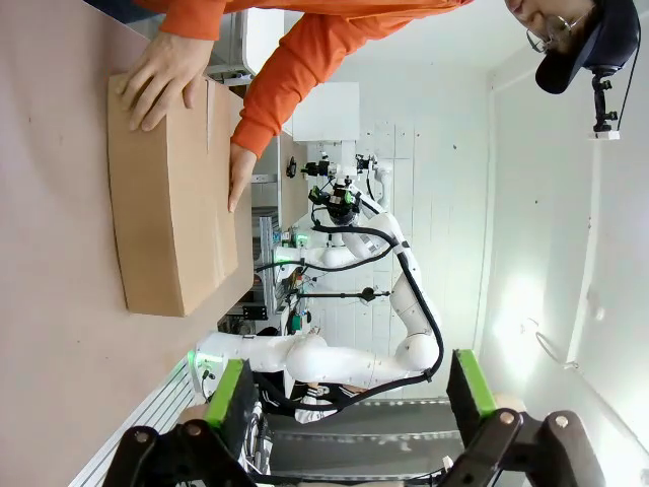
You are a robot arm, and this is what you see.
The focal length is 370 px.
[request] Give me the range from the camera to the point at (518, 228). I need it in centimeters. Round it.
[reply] 269 centimeters
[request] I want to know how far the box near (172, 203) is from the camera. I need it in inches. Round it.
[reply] 18 inches
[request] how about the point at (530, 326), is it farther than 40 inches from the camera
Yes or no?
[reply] Yes
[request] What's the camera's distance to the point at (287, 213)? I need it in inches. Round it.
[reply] 86 inches
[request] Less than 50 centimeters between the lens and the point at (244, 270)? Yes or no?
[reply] No
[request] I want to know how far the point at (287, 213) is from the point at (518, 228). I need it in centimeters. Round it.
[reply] 186 centimeters
